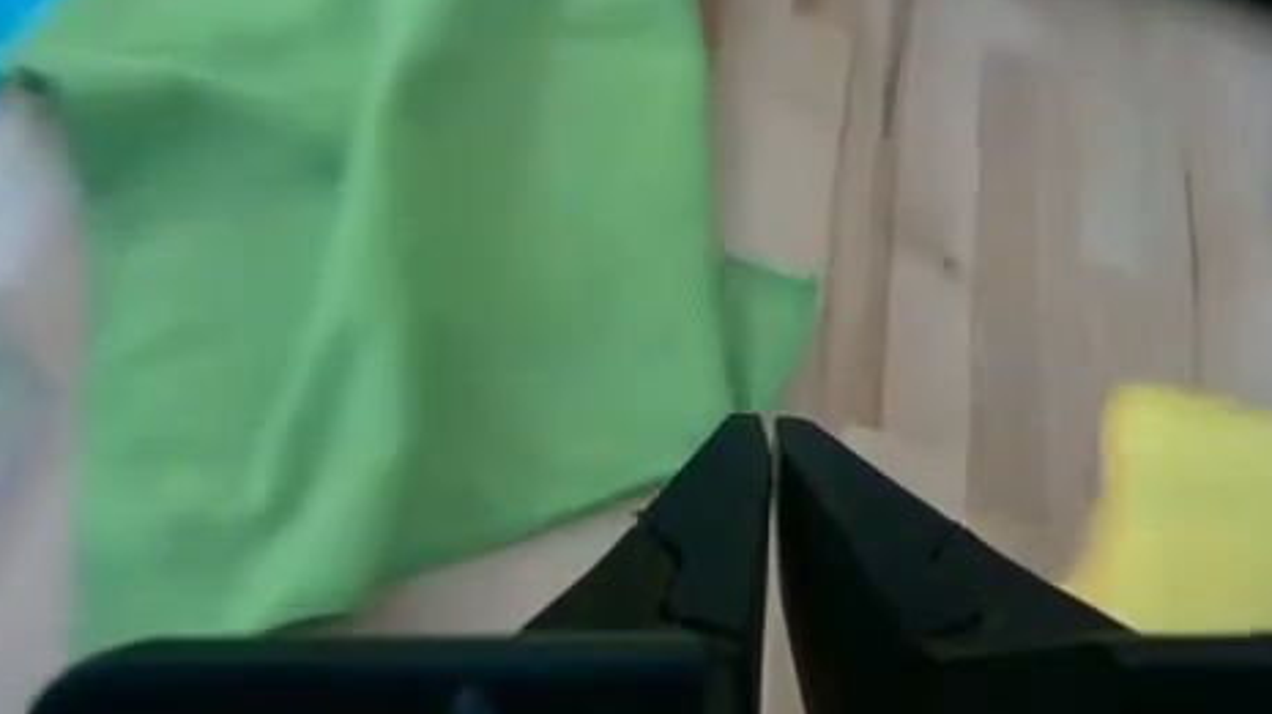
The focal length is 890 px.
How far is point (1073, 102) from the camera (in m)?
0.39
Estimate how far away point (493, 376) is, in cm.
26.8
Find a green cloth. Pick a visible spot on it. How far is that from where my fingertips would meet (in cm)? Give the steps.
Where the fingertips would meet: at (771, 453), depth ≈ 11.0 cm
Green cloth: at (362, 58), depth ≈ 31.7 cm
Forward = object depth - fingertip depth = 31.7 - 11.0 = 20.7 cm
Right of the fingertips ≈ -12.7 cm
Down from the fingertips ≈ -10.5 cm
Distance = √(forward² + right² + down²) = √(20.7² + (-12.7)² + (-10.5)²) = 26.5 cm
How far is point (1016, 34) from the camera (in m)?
0.40
